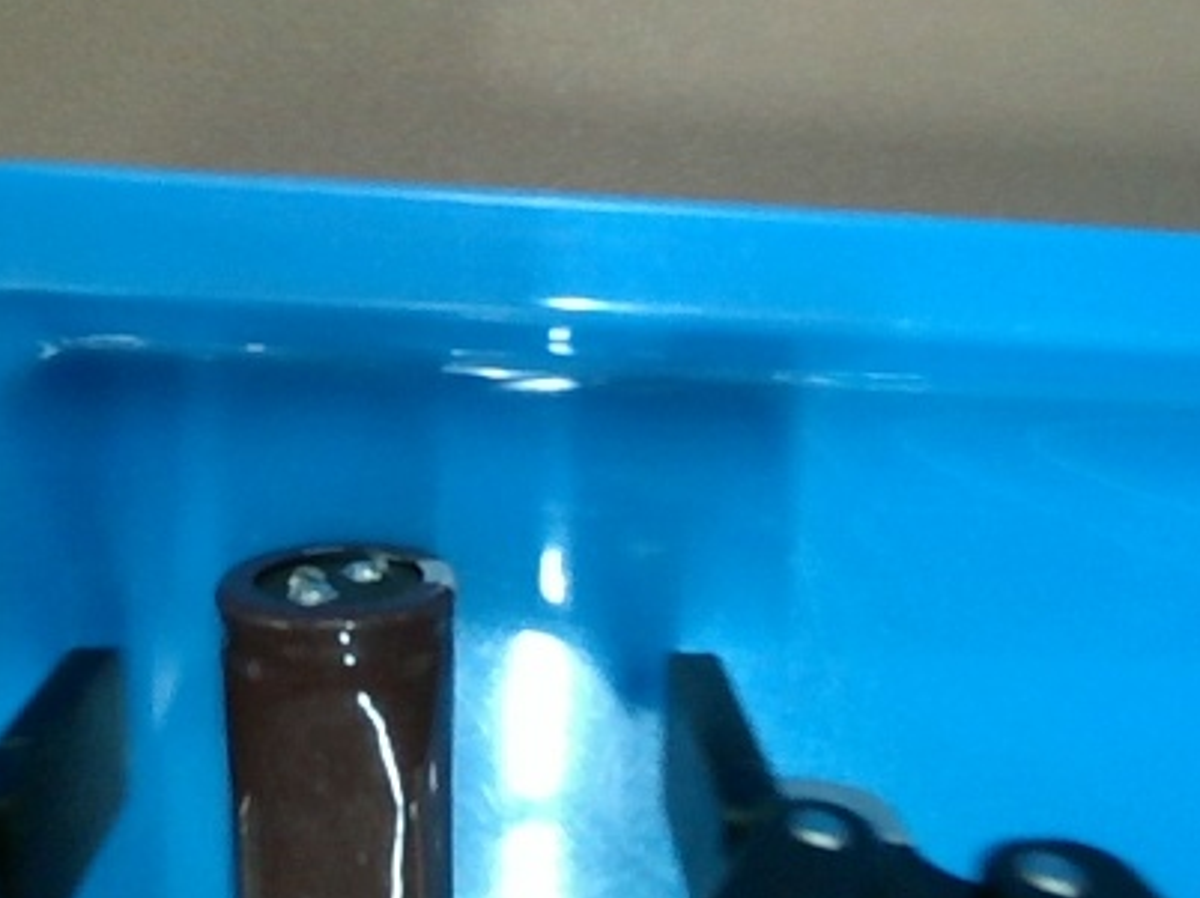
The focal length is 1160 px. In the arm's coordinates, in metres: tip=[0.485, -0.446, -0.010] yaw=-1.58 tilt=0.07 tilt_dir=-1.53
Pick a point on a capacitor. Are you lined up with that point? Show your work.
Capacitor: at (338, 774)
Where the gripper would land: (390, 745)
Offset right in the picture ≈ -0.006 m
Offset up in the picture ≈ 0.010 m, ignoring height (the point only appears below the landing spot because of the viewpoint)
Picture right, in the arm's axes = (cos(yaw), sin(yaw)) = (cos(-1.58), sin(-1.58)) = (-0.009, -1.000)
Picture up, in the arm's axes = (-sin(yaw), cos(yaw)) = (1.000, -0.009)
Move = offset right × picture right + offset up × picture up = -0.006 × (-0.009, -1.000) + 0.010 × (1.000, -0.009) = (0.010, 0.006) m
Target = tip + move = (0.485, -0.446) + (0.010, 0.006) = (0.495, -0.440) m
Length of the move = √(0.010² + 0.006²) = 0.012 m
Lined up (within 0.02 m)? 0.012 < 0.02, so yes
